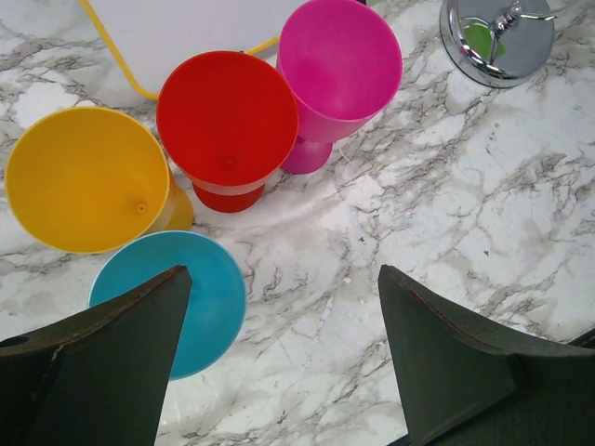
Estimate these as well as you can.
* **the red cup located at (226,106) sideways correction (mm; use signs: + is left):** 47
* **the yellow cup located at (89,181) approach depth from the gripper tips (mm):** 103
* **TCP lateral offset to the yellow cup located at (89,181) (mm; positive means left):** 139
* **the magenta cup located at (339,59) horizontal side vs hand:** right
* **the red cup located at (226,106) distance along gripper axis (mm):** 155
